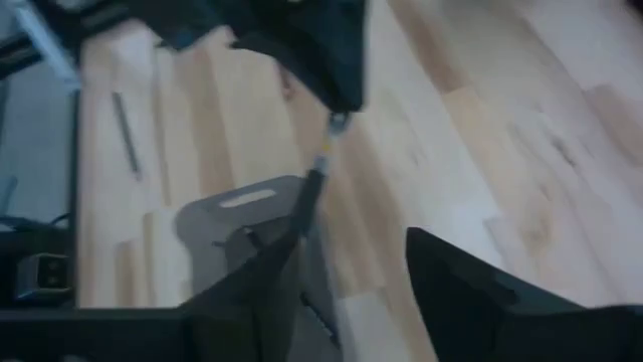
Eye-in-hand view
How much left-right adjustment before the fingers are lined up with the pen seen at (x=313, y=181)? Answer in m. 0.015 to the left
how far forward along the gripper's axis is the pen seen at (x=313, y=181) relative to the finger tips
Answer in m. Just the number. 0.068
